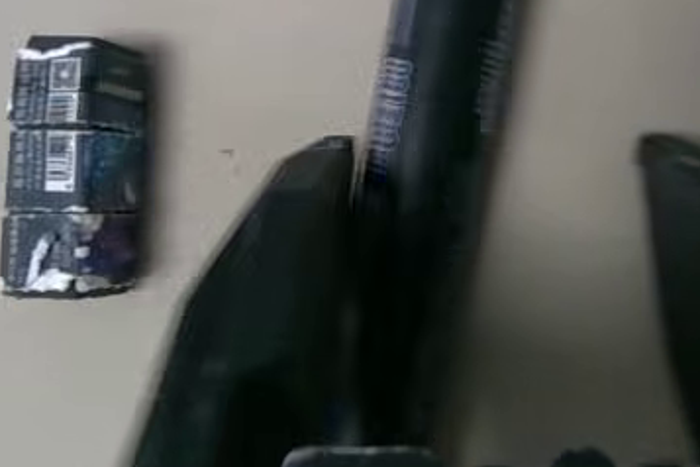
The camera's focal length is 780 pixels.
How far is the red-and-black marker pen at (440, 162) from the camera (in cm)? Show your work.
True size: about 1.9 cm
Edges: (366, 149), (488, 172)
Size in the image = sqrt((488 - 366)^2 + (172 - 149)^2) = 124 px
Depth = focal length * true size / size in the image = 780 * 1.9 / 124 = 12.0 cm
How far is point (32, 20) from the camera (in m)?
0.139
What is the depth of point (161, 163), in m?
0.132
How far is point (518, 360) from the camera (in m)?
0.117
